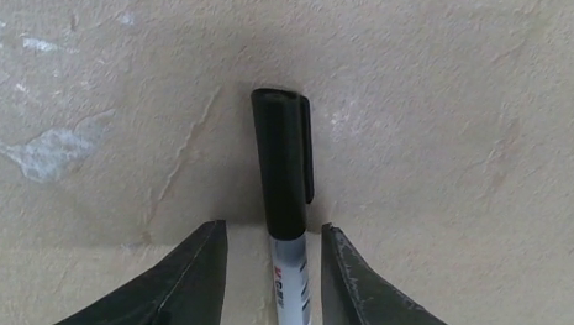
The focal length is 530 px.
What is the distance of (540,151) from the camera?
153 mm

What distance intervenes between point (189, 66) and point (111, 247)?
58mm

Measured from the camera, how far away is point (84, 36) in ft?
0.40

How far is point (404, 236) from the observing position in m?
0.16

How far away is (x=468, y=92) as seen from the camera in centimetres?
14.1

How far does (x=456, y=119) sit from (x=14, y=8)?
0.368 feet

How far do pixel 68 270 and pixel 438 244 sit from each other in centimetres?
11.0

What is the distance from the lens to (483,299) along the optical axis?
18.0 cm

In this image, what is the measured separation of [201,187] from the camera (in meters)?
0.14

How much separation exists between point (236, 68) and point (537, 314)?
14.0cm

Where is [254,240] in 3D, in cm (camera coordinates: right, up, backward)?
(-0.9, -2.2, -15.5)

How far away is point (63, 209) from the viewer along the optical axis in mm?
142

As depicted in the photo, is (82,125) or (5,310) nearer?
(82,125)

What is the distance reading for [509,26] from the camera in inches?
5.23

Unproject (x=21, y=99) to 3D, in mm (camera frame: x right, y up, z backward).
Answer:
(-63, 15, -126)

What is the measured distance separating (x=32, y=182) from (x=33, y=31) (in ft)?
0.13

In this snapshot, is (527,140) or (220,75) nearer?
(220,75)

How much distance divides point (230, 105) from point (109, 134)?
0.03 metres

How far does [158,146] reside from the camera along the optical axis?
13.7 centimetres

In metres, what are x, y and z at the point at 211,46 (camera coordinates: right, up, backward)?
(-0.018, 0.028, -0.126)
